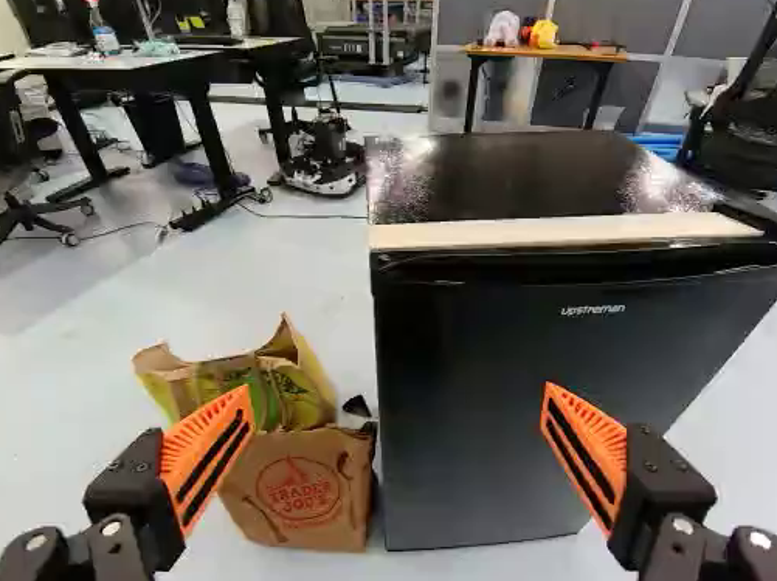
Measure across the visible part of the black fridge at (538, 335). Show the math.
Real size: about 43.5 cm
Opposite edges: (376, 344), (755, 324)
Size in pixels = sqrt((755 - 376)^2 + (344 - 324)^2) = 380 px
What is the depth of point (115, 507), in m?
0.109
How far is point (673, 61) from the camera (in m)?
2.452
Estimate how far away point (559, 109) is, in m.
2.813
